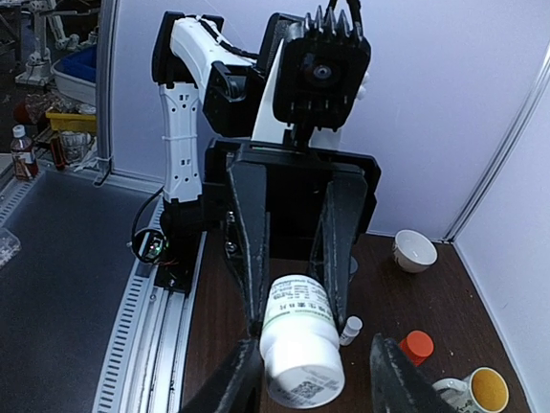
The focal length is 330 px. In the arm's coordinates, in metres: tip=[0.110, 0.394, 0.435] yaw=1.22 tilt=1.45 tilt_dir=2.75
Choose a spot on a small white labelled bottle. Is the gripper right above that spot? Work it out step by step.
Small white labelled bottle: at (298, 345)
Where the gripper would land: (315, 354)
Offset right in the image ≈ -0.006 m
Offset up in the image ≈ 0.002 m
Image right, in the arm's axes = (cos(yaw), sin(yaw)) = (cos(1.22), sin(1.22)) = (0.344, 0.939)
Image up, in the arm's axes = (-sin(yaw), cos(yaw)) = (-0.939, 0.344)
Move = offset right × image right + offset up × image up = -0.006 × (0.344, 0.939) + 0.002 × (-0.939, 0.344) = (-0.004, -0.005) m
Goal = tip + move = (0.110, 0.394) + (-0.004, -0.005) = (0.106, 0.389) m
Distance to move = √((-0.004)² + (-0.005)²) = 0.006 m
Lined up (within 0.02 m)? 0.006 < 0.02, so yes
